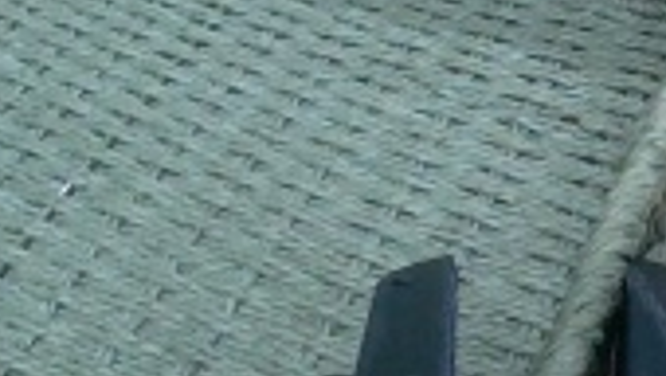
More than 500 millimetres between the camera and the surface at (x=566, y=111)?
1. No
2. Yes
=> 1
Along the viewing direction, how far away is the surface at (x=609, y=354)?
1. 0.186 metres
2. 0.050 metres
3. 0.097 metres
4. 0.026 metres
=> 3
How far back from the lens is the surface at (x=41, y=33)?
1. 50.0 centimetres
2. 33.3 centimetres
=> 2
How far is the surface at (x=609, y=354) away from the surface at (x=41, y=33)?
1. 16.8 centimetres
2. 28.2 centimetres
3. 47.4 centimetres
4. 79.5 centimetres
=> 2
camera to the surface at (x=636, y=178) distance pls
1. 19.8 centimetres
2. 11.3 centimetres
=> 2
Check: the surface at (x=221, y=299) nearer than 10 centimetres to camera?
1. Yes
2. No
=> 2
